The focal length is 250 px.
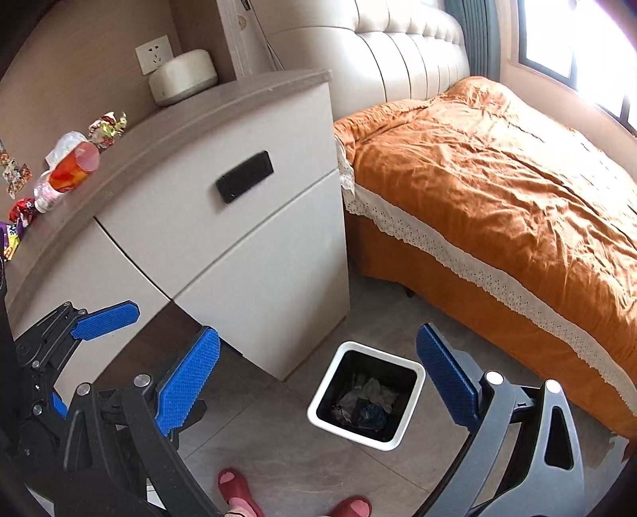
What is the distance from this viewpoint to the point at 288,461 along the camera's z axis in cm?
57.9

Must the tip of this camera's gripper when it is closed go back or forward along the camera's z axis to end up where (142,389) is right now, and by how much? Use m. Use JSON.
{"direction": "back", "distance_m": 0.073}

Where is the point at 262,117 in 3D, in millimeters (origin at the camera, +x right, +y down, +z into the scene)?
(-62, -164, 240)

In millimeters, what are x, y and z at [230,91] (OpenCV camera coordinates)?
(-113, -220, 245)

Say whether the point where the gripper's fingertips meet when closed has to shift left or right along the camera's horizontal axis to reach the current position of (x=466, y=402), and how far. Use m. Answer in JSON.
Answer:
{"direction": "right", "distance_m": 0.047}

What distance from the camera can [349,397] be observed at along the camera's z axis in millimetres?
655

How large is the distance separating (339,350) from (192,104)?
0.547 meters

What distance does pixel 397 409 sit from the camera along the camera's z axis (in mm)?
552

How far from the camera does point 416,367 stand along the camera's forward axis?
46.6 cm

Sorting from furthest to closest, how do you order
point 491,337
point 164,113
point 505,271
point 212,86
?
point 491,337 > point 505,271 > point 212,86 > point 164,113

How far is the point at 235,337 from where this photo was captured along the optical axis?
405 millimetres

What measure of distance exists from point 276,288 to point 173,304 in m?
0.189

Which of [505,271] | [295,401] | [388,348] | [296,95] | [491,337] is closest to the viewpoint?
[296,95]

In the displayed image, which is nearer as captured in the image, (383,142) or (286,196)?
(286,196)

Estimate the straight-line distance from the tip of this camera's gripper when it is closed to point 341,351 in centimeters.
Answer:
42.9

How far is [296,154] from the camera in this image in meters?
0.310

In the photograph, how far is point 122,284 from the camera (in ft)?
0.669

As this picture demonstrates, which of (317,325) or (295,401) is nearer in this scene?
(317,325)

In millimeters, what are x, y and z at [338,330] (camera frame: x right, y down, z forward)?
(76, 252, 859)

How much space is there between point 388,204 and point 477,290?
318 millimetres

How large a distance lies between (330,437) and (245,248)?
0.660 m

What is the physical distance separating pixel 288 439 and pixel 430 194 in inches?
32.15

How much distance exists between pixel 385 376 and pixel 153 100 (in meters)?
0.930

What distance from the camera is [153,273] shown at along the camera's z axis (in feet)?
0.763

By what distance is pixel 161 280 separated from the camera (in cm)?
24.4

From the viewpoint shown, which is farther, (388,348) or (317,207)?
(388,348)

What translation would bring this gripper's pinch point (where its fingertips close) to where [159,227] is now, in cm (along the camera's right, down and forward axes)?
(-16.7, -7.2, 8.7)
